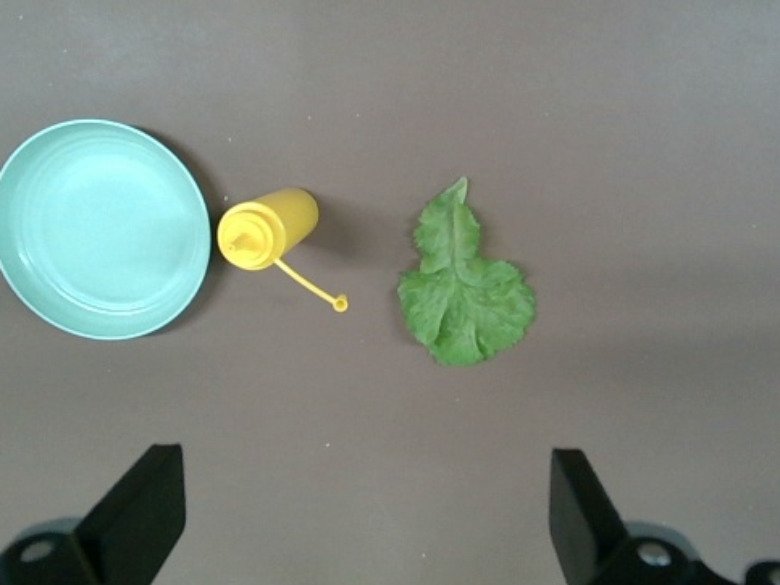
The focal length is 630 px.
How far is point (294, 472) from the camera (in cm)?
61.1
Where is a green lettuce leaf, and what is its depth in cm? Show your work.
Pixel: (469, 304)
Opposite edges: (420, 224), (495, 351)
Apparent span = sqrt((495 - 420)^2 + (351 - 224)^2) = 147 px
True span ≈ 13.6 cm
Depth = focal length * true span / apparent span = 630 * 13.6 / 147 = 58.3 cm
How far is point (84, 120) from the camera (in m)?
0.532
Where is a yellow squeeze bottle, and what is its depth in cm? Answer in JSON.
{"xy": [257, 231], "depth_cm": 41.7}
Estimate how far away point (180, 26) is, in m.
0.541
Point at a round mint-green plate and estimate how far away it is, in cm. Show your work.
Pixel: (99, 217)
Opposite edges: (100, 120), (100, 338)
Apparent span = 338 - 120 = 218 px
True span ≈ 19.7 cm
Depth = focal length * true span / apparent span = 630 * 19.7 / 218 = 56.9 cm
